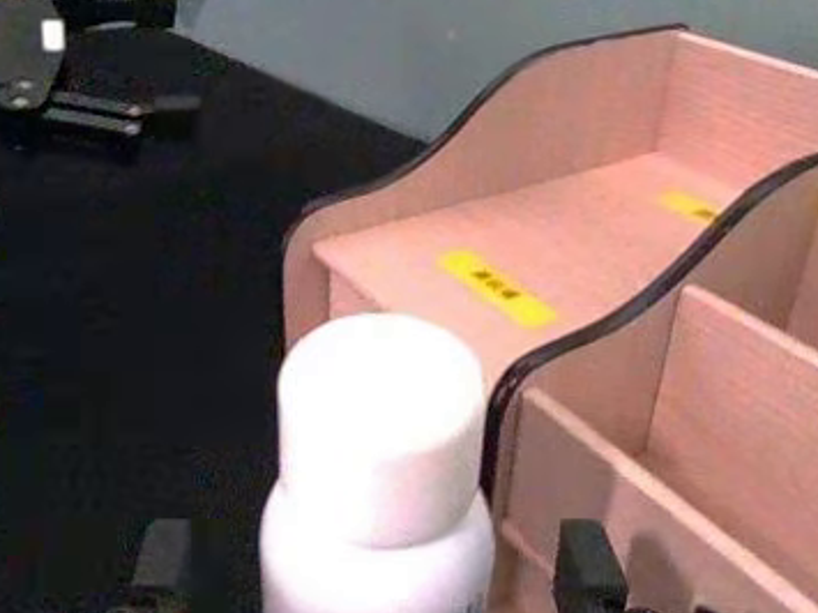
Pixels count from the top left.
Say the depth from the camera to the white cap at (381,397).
14.6 cm
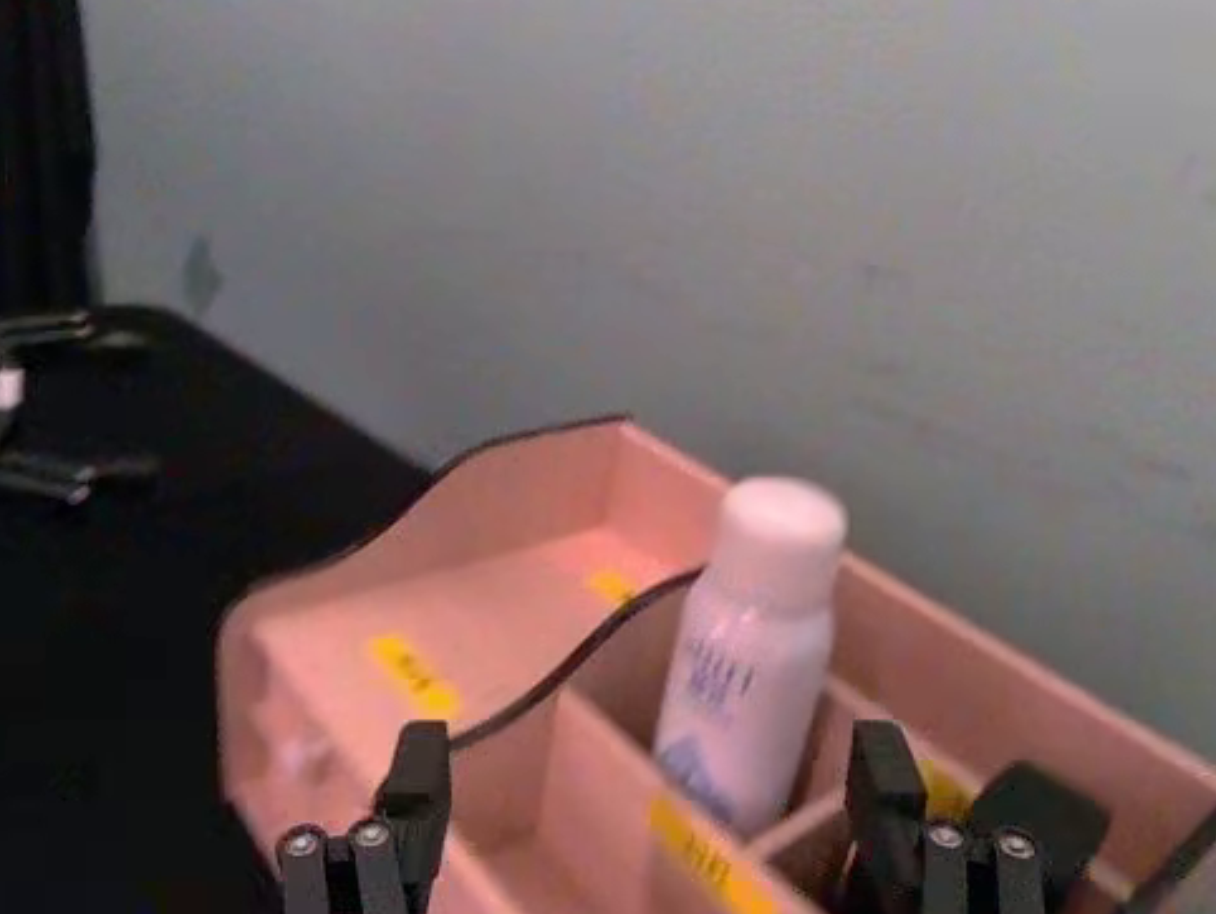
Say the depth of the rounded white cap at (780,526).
26.3 cm
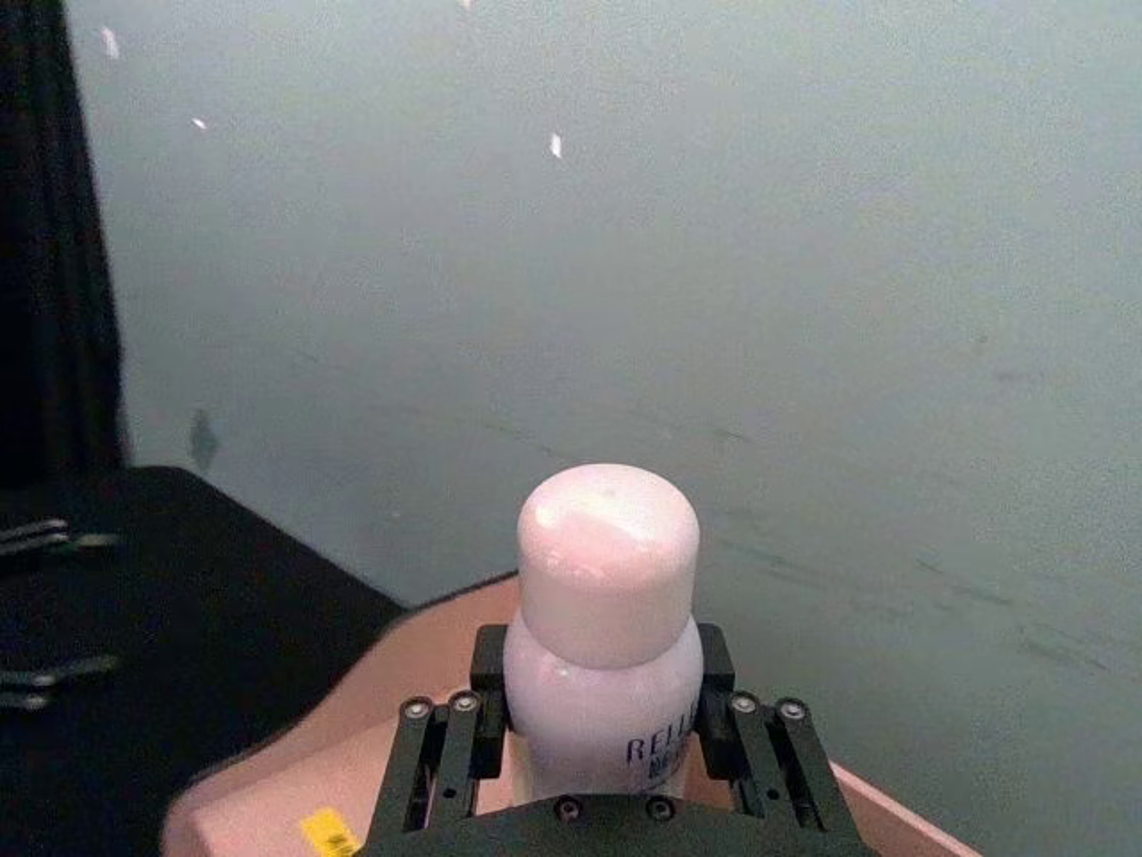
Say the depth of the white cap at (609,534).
12.1 cm
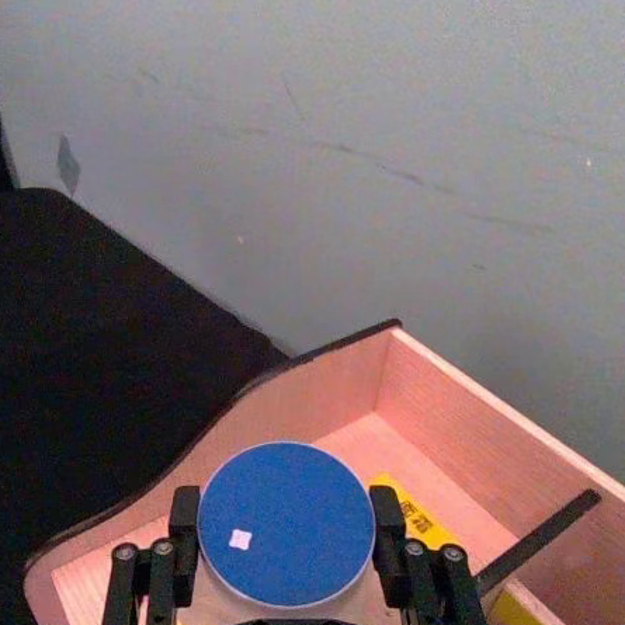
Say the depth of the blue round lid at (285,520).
14.4 cm
